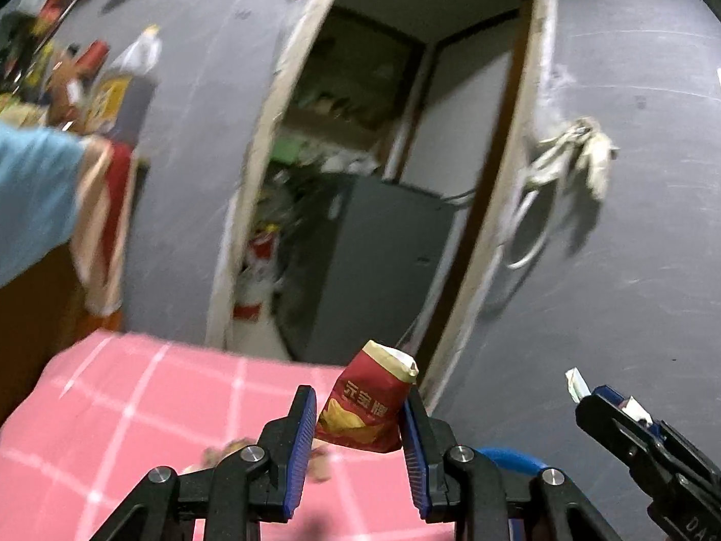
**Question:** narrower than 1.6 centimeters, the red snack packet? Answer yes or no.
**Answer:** no

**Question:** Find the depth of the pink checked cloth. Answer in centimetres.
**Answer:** 22.9

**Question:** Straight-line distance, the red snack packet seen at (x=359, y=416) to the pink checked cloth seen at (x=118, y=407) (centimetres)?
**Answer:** 26.4

